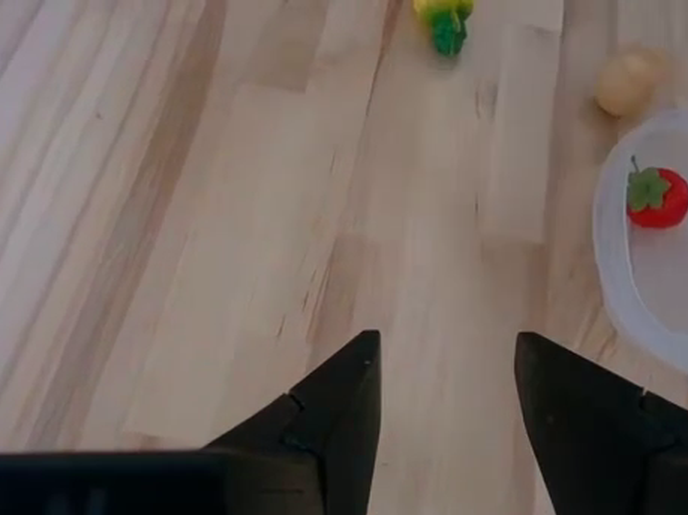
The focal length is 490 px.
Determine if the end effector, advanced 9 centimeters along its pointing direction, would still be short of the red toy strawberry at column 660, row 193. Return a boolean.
true
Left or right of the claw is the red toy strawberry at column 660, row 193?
For the red toy strawberry at column 660, row 193, it's right.
